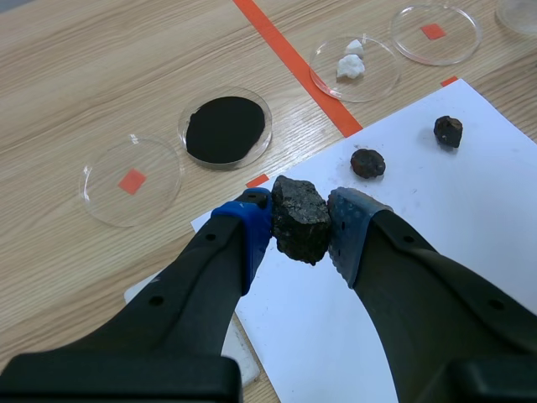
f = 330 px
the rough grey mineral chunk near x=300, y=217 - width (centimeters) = 2.4
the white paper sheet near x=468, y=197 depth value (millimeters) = 274
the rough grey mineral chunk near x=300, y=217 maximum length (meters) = 0.036
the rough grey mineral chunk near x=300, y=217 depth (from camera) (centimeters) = 13.6
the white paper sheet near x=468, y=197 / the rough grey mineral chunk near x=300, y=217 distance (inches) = 8.1
